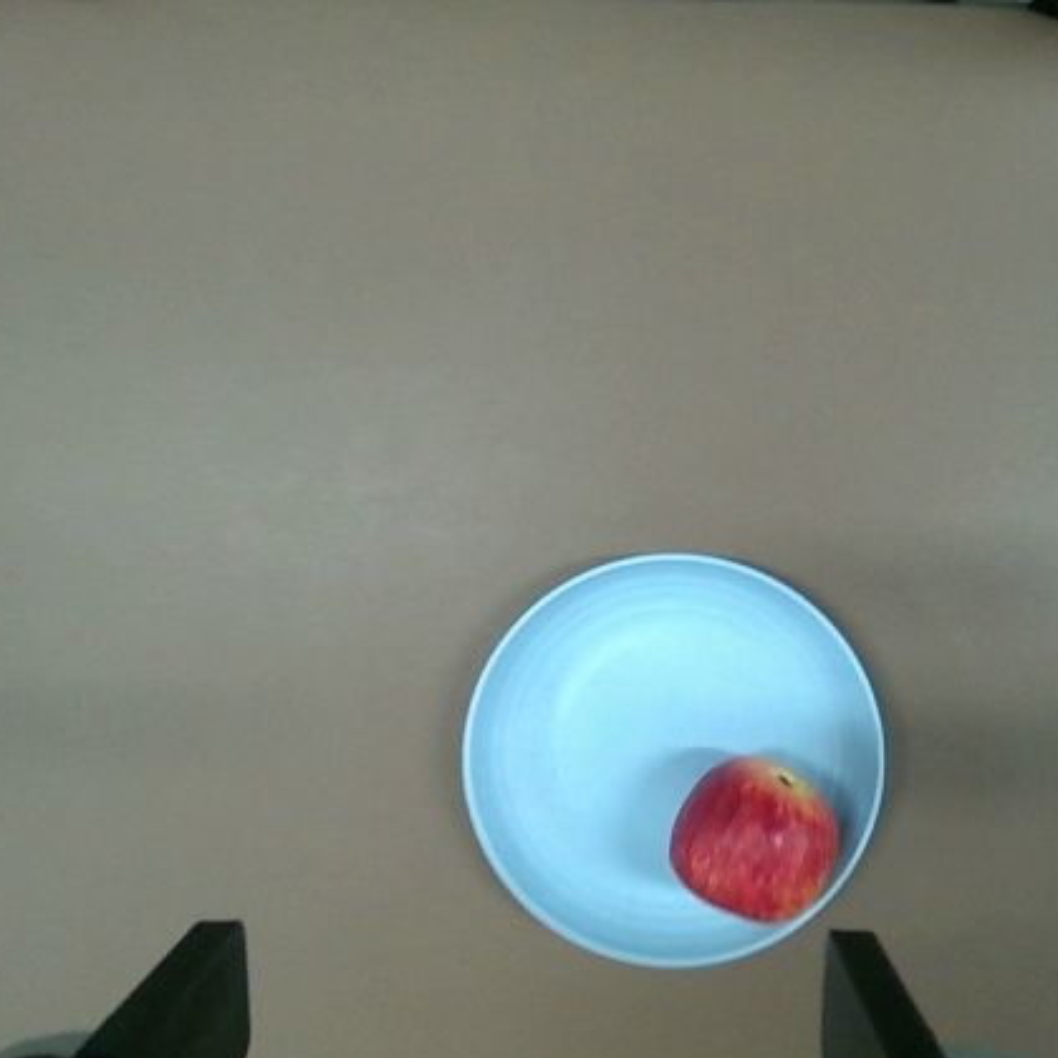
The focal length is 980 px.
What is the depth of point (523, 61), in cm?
47.0
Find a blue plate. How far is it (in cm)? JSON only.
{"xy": [660, 667], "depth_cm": 48.1}
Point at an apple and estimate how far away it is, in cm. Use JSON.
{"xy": [756, 832], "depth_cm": 44.1}
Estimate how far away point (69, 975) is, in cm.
51.9
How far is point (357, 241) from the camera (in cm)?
48.1
